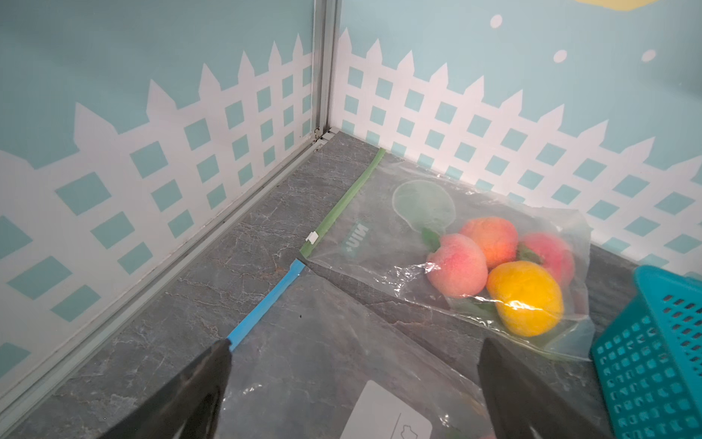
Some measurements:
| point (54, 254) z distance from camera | 8.9 inches |
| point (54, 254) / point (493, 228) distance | 17.8 inches |
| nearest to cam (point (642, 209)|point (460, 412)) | Point (460, 412) |
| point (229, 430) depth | 8.3 inches |
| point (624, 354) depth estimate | 9.5 inches |
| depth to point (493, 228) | 12.5 inches |
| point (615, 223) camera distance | 16.7 inches |
